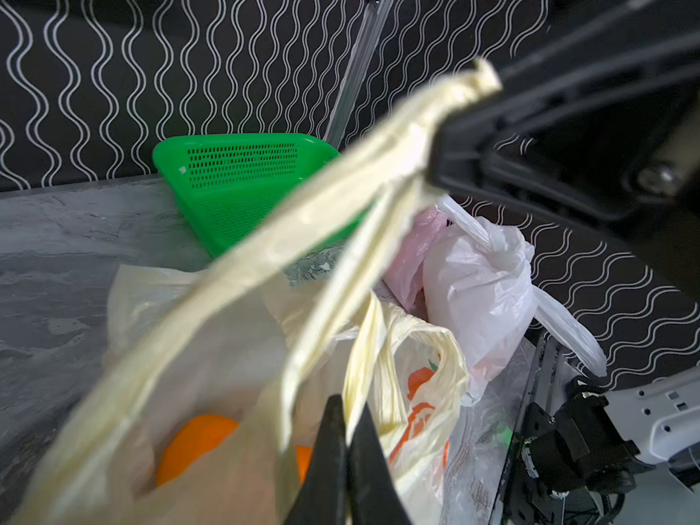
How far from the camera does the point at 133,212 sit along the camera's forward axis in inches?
18.42

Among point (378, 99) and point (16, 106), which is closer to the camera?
point (16, 106)

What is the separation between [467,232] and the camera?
18.72 inches

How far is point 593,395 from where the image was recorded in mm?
374

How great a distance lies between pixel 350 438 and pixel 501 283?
1.301ft

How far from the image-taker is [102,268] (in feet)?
1.29

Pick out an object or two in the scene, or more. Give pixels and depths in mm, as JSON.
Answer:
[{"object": "white plastic bag", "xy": [479, 282], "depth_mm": 430}]

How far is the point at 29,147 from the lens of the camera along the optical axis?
0.42m

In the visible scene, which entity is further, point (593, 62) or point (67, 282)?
point (67, 282)

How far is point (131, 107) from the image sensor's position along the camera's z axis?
1.566ft

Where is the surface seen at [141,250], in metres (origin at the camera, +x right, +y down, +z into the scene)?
(-0.304, -0.018, 0.431)

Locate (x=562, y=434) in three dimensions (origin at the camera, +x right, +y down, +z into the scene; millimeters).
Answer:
(275, 207, 387)

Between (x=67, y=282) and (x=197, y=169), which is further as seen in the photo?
(x=197, y=169)

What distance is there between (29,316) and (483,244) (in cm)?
58.7

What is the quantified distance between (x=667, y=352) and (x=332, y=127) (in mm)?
897

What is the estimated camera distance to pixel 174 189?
1.307 feet

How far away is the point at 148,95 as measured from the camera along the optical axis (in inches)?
19.05

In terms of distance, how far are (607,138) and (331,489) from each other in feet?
0.37
